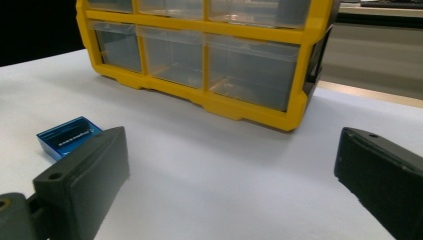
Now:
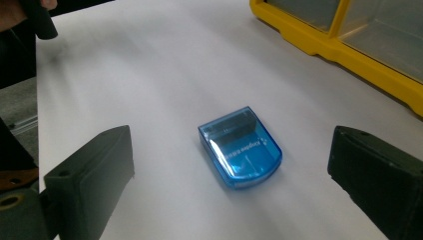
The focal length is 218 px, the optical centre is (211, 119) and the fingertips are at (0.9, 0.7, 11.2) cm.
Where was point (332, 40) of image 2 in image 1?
[146, 76]
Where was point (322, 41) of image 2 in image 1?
[140, 77]
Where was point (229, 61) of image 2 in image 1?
[75, 101]
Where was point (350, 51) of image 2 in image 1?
[158, 80]
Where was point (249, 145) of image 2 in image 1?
[80, 134]
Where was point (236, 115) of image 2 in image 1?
[72, 122]
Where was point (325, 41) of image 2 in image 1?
[142, 77]
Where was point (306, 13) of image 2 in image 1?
[130, 65]
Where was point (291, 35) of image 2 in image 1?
[124, 80]
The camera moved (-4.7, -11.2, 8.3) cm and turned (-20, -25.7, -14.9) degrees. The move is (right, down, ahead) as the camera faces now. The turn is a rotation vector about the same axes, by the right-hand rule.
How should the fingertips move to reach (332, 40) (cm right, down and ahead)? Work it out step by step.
In image 1: (146, 76)
Lens distortion: small
Without the rotation = (146, 76) rotated by (20, 25.7, 14.9) degrees = (270, -16)
Disparity in x = 270 - 332 = -62 px
Pixels from centre = 270 - 211 = 59 px
Depth = (focal length · move right - pixels from centre · move ahead) / disparity = (218 · (-4.7) - 59 · 8.3) / (-62) = (-1024.6 - 489.7) / (-62) = -1514.3 / (-62) = 24.4 cm
Right of the camera ≈ 13.8 cm
Down from the camera ≈ -9.0 cm
Offset = (right, down, depth) - fingertips = (13.8, -9.0, 24.4) - (0.9, 0.7, 11.2) = (12.9, -9.7, 13.2) cm
Between the fingers? no
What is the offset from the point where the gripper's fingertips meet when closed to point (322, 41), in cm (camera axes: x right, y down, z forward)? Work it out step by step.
In image 1: (140, 77)
Lens distortion: small
Without the rotation = (140, 77) rotated by (20, 25.7, 14.9) degrees = (263, -15)
Disparity in x = 263 - 322 = -59 px
Pixels from centre = 263 - 211 = 52 px
Depth = (focal length · move right - pixels from centre · move ahead) / disparity = (218 · (-4.7) - 52 · 8.3) / (-59) = (-1024.6 - 431.6) / (-59) = -1456.2 / (-59) = 24.7 cm
Right of the camera ≈ 12.8 cm
Down from the camera ≈ -8.9 cm
Offset = (right, down, depth) - fingertips = (12.8, -8.9, 24.7) - (0.9, 0.7, 11.2) = (11.9, -9.6, 13.5) cm
Between the fingers? no
